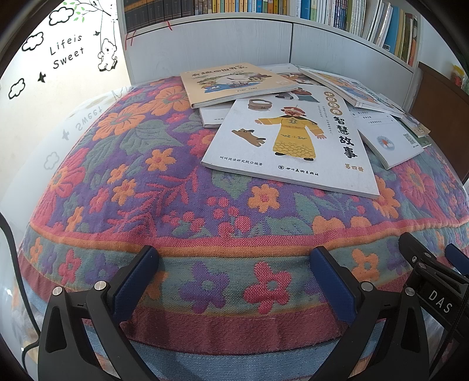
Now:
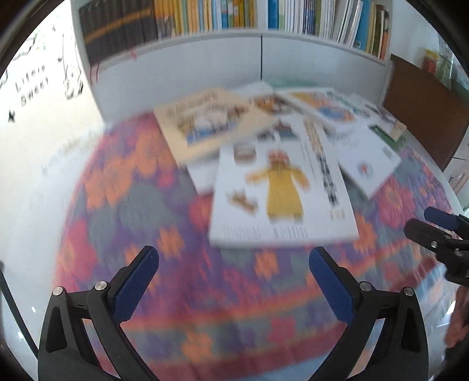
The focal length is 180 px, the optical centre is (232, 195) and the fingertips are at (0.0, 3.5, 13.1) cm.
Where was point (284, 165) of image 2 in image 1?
[299, 117]
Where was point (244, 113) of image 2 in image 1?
[266, 77]
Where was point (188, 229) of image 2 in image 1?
[183, 152]
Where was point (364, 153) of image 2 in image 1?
[386, 130]
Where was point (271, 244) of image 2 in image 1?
[274, 178]
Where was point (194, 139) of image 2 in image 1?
[213, 89]
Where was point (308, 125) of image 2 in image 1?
[329, 94]
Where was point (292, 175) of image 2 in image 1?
[307, 126]
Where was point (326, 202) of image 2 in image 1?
[343, 155]
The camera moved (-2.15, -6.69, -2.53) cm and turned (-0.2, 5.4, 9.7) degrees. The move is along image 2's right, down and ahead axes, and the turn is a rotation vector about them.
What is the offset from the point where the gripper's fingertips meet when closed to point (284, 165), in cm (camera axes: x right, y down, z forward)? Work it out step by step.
In image 1: (299, 117)
Lens distortion: too large to triangulate
Depth: about 22.5 cm
Right of the camera: about 6.7 cm
Down from the camera: about -3.9 cm
From the fingertips = (right, down, depth) - fingertips = (6.7, -3.9, 22.5) - (0.0, 3.5, 13.1) = (6.7, -7.4, 9.4) cm
Would closing now pinch that exact spot? no
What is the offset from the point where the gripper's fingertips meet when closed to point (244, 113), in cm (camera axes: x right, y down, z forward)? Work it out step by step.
In image 1: (266, 77)
Lens distortion: too large to triangulate
Depth: about 28.7 cm
Right of the camera: about 2.1 cm
Down from the camera: about -14.2 cm
From the fingertips = (right, down, depth) - fingertips = (2.1, -14.2, 28.7) - (0.0, 3.5, 13.1) = (2.1, -17.7, 15.6) cm
Would closing now pinch that exact spot? no
